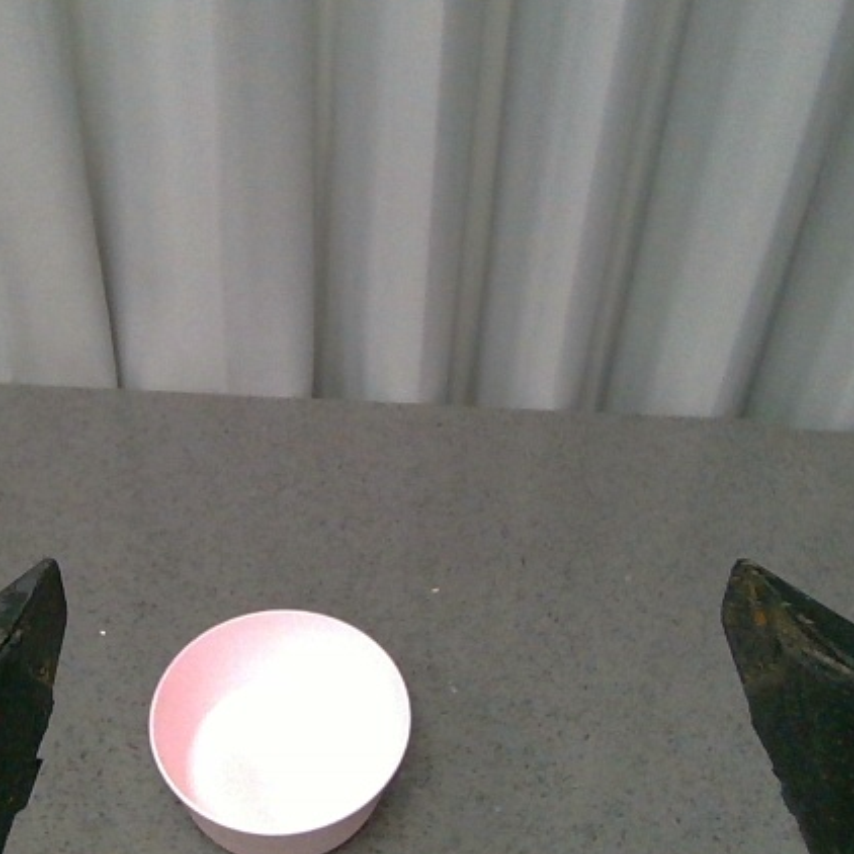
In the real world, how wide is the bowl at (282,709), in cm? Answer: 12.0 cm.
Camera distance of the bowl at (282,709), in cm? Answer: 43.1 cm.
